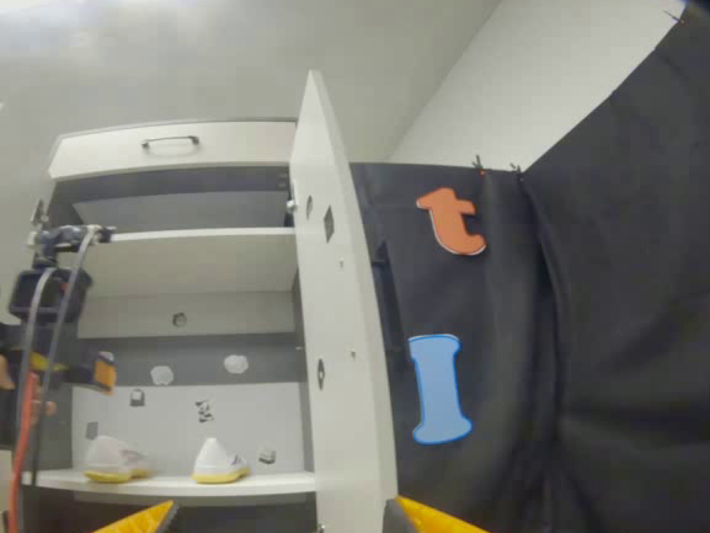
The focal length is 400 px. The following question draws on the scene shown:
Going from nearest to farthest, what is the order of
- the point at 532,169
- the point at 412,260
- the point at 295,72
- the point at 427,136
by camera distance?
1. the point at 412,260
2. the point at 532,169
3. the point at 295,72
4. the point at 427,136

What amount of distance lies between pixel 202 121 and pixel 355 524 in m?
0.872

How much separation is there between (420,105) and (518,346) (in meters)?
1.833

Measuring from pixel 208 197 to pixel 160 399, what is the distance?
505 mm

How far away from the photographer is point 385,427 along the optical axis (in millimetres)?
280

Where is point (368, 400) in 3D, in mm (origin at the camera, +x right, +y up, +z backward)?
(13, -120, -298)

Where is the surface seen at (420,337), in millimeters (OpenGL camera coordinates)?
(179, -210, -1031)

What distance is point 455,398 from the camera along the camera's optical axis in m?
0.964

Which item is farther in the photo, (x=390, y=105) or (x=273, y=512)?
(x=390, y=105)

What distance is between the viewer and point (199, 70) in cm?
169.3

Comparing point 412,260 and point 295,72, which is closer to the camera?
point 412,260

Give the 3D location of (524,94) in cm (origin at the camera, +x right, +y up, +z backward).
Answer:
(75.4, 86.5, -142.3)

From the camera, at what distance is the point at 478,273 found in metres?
1.170

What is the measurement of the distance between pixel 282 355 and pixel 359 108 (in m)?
1.917

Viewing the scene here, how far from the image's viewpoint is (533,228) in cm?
127.0

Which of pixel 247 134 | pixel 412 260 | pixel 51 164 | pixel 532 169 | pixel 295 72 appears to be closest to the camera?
pixel 51 164

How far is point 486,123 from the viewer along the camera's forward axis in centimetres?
168.0

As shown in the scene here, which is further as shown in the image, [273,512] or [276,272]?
[276,272]

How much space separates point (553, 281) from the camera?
1160mm

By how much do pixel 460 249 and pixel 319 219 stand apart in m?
0.791

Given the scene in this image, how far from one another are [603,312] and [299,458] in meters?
0.917

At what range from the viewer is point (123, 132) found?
70.0cm

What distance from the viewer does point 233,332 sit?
82.5 cm
